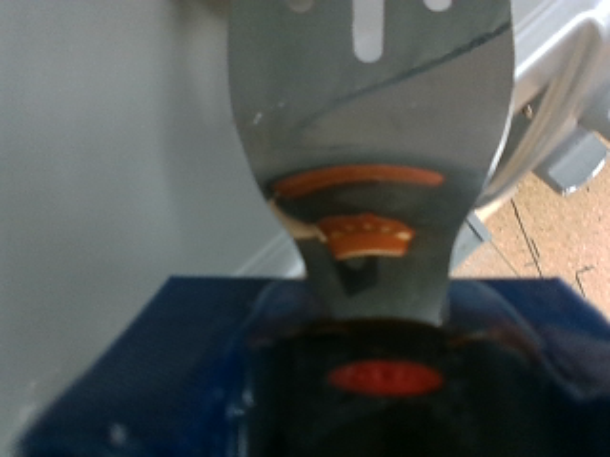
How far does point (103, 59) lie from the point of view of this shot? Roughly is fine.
153 mm
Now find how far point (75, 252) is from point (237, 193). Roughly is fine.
43 mm
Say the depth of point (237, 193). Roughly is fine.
152 mm
